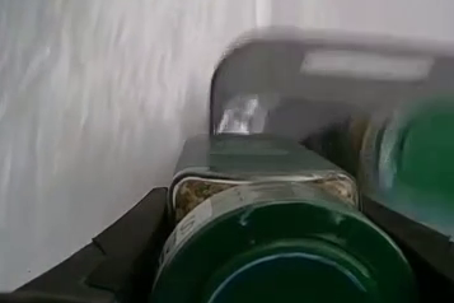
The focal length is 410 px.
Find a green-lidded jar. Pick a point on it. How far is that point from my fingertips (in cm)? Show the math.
Where the fingertips would meet: pixel (255, 207), depth ≈ 10.9 cm
Green-lidded jar: pixel (285, 281), depth ≈ 6.4 cm
Forward = object depth − fingertip depth = 6.4 − 10.9 = -4.5 cm
Right of the fingertips ≈ 0.0 cm
Down from the fingertips ≈ 0.4 cm
Distance = √(forward² + right² + down²) = √((-4.5)² + 0.0² + 0.4²) = 4.5 cm
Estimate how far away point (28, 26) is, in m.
0.229
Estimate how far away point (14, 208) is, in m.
0.221
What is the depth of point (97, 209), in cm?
22.5
